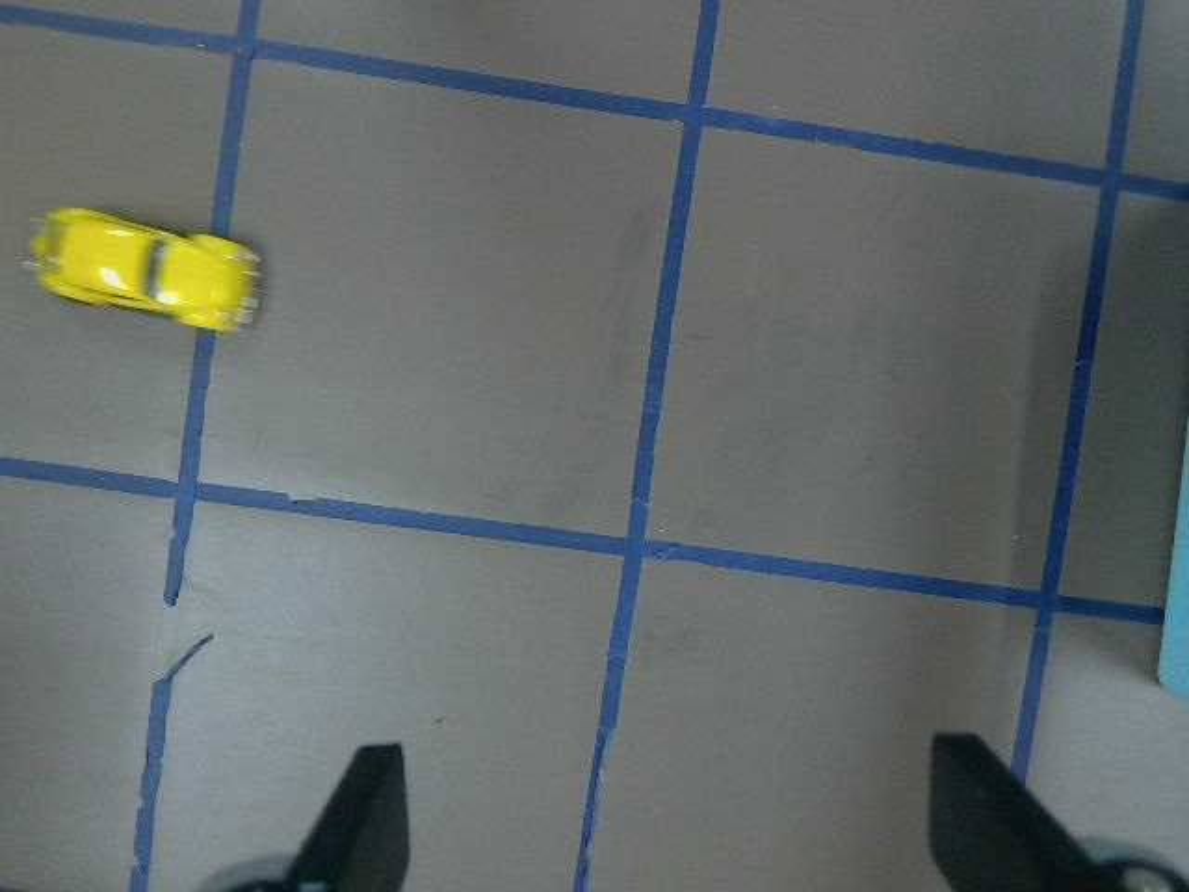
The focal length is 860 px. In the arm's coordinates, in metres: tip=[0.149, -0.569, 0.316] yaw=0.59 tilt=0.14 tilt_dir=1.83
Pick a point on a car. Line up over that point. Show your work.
Car: pixel (93, 259)
Spot straight below the gripper: (597, 561)
Gap right in the picture: about -0.255 m
Gap up in the picture: about 0.164 m
Picture right, in the arm's axes = (cos(yaw), sin(yaw)) = (cos(0.59), sin(0.59)) = (0.831, 0.556)
Picture up, in the arm's axes = (-sin(yaw), cos(yaw)) = (-0.556, 0.831)
Move = gap right * picture right + gap up * picture up = -0.255 * (0.831, 0.556) + 0.164 * (-0.556, 0.831) = (-0.303, -0.005) m
Goal = tip + move = (0.149, -0.569) + (-0.303, -0.005) = (-0.154, -0.574) m
Distance to move = sqrt((-0.303)^2 + (-0.005)^2) = 0.303 m
Lined up to begin with (within 0.02 m)? 0.303 >= 0.02, so no
